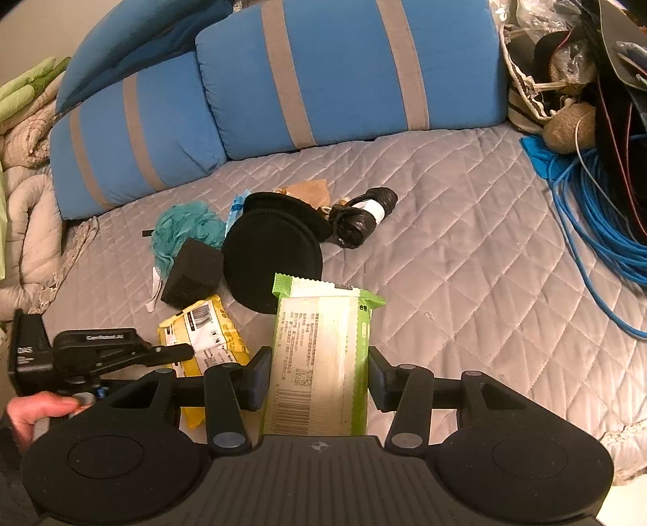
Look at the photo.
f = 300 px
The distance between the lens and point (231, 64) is 18.3 inches.
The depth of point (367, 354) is 5.1 inches.
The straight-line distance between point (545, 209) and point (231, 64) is 23.5 inches.
